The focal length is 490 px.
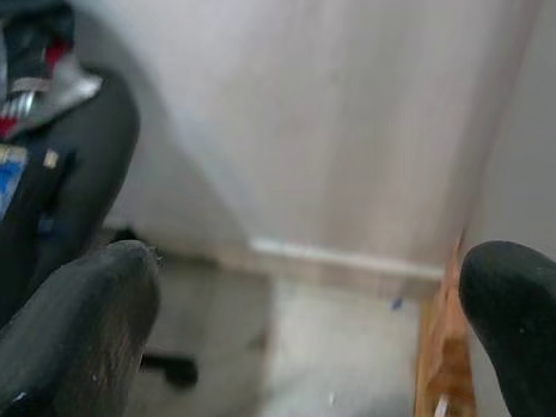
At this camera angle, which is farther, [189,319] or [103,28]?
[189,319]

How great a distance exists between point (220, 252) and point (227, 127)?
294mm

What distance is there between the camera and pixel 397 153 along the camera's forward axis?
0.74 m

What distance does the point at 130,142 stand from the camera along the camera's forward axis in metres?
0.63

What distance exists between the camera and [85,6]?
0.69m

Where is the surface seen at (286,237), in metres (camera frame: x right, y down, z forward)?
(0.016, 0.054, 0.918)

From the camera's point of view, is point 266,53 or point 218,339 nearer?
point 266,53

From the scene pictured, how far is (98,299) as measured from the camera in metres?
0.07

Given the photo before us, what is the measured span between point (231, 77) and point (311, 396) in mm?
534

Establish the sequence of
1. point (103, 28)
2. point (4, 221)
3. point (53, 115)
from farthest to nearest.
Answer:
1. point (103, 28)
2. point (53, 115)
3. point (4, 221)

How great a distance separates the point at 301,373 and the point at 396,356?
6.75 inches

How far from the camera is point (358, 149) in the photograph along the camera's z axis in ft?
2.48

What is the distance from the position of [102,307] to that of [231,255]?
0.91 meters

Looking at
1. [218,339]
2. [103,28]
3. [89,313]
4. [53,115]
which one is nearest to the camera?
[89,313]

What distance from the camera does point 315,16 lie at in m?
0.63

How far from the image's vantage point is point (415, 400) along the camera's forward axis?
0.80 metres

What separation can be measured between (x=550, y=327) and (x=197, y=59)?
69.7 cm

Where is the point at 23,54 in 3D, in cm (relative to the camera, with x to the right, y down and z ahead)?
(-28.4, -17.2, 55.9)

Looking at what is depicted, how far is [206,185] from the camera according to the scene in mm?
877

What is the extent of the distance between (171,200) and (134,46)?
0.30m

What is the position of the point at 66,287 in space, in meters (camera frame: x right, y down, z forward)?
(-0.031, 0.012, 0.072)

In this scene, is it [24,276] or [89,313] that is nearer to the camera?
[89,313]

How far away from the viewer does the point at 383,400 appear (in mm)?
803
